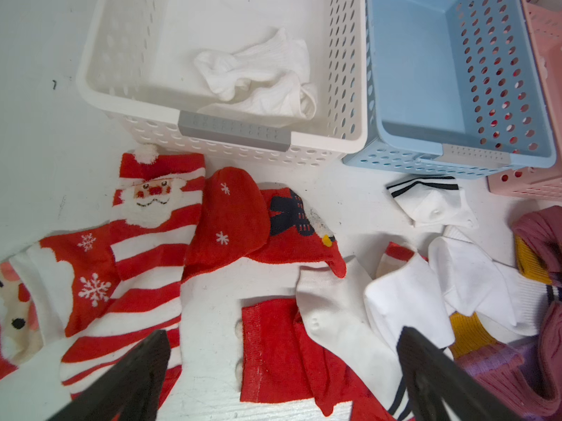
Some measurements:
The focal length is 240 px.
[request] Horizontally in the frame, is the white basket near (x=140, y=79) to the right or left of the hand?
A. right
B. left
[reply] B. left
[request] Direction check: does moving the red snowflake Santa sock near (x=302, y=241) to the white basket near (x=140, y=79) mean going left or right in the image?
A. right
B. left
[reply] B. left
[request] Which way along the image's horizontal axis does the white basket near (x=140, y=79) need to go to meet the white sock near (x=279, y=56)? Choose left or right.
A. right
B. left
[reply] A. right
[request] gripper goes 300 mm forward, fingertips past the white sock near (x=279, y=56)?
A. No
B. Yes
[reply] B. Yes
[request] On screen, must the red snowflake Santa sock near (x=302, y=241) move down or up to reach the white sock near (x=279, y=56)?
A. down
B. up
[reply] B. up
